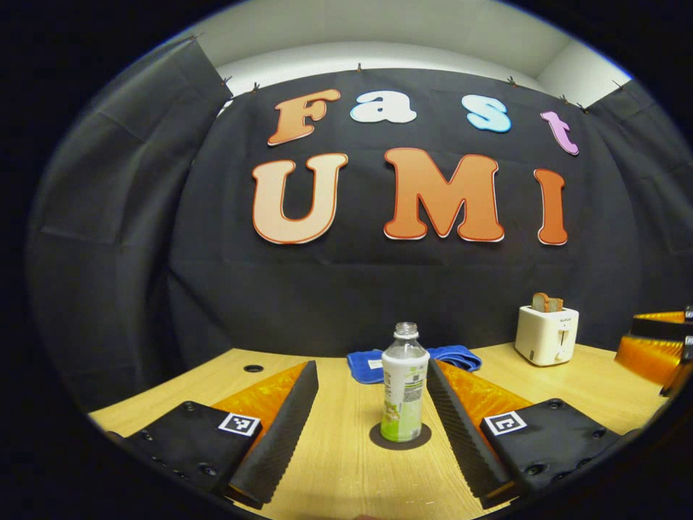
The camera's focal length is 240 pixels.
What's the depth to point (550, 192)? (in millimetres) Return JSON.
Answer:
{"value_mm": 487}
Need depth of point (361, 156) from the camera. (in millimetres) Return JSON.
Answer:
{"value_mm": 586}
I'd like to know which is nearer the camera: point (306, 273) or point (307, 111). Return JSON.
Answer:
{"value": "point (306, 273)"}
Depth to point (177, 308), please. (in millimetres) Return JSON.
Answer:
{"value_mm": 559}
What's the camera's distance to point (433, 150)? (in millimetres) Return JSON.
Answer:
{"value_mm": 559}
How far into the scene is point (271, 159), counting from the camera? (in millimetres) Return JSON.
Answer:
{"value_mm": 640}
